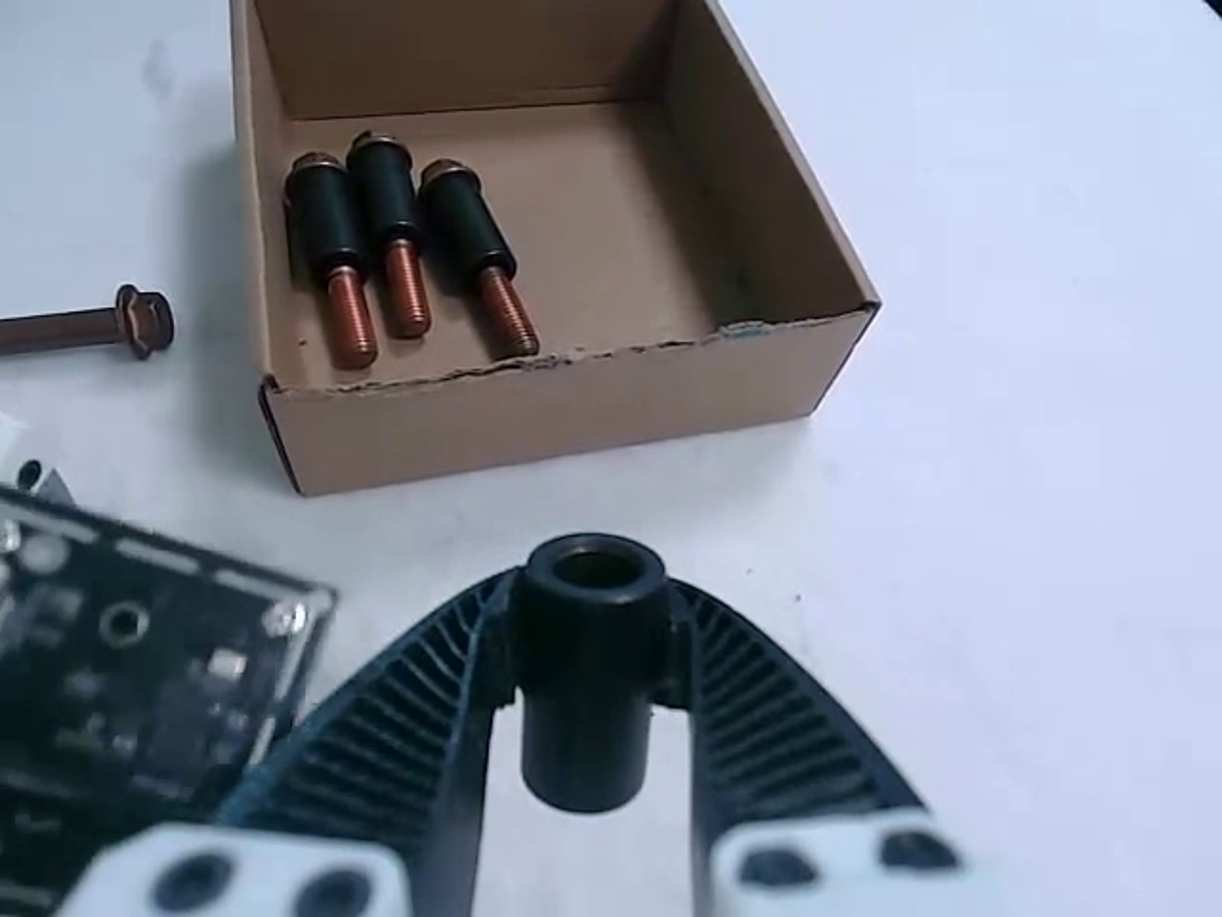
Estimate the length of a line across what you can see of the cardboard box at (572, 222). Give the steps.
Real span ≈ 14.8 cm
Opposite edges: (251, 250), (827, 200)
Span in the image = √((827 - 251)² + (250 - 200)²) = 578 px
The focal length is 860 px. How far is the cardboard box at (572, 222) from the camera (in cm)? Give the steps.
Distance = focal length · real span / span in the image = 860 · 14.8 / 578 = 22.0 cm
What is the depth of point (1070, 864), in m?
0.201
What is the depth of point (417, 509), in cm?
22.7
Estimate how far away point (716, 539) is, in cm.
23.4
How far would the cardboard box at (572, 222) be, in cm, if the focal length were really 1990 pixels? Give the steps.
Distance = focal length · real span / span in the image = 1990 · 14.8 / 578 = 51.0 cm
